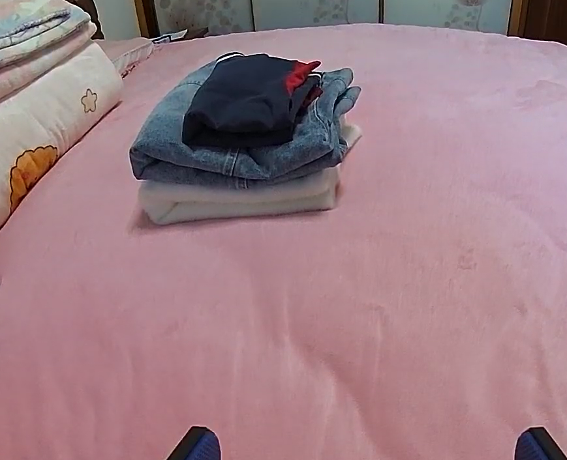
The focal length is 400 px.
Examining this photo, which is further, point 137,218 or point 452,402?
point 137,218

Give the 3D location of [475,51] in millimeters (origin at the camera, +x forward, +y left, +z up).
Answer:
(1069, -550, 594)

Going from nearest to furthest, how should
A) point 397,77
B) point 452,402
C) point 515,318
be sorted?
1. point 452,402
2. point 515,318
3. point 397,77

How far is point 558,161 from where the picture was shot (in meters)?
0.530

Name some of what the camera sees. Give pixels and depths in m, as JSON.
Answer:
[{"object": "pink bed", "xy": [398, 306], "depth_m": 0.351}]

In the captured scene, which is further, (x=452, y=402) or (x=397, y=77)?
(x=397, y=77)

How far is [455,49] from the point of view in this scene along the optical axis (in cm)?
109.3

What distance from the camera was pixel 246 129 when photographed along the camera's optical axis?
0.455 meters

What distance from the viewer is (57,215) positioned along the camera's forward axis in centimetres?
60.7

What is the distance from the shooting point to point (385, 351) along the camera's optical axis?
31.6 cm

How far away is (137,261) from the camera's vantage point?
18.48 inches

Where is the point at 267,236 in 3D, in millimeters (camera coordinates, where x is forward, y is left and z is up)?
(471, 19, -7)

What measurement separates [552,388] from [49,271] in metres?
0.604

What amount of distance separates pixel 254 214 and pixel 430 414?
0.326 metres

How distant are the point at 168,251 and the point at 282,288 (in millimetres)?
164

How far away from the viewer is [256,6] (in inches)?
80.30

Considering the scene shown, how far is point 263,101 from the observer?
46.8cm

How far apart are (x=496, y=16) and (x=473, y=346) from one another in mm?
2178
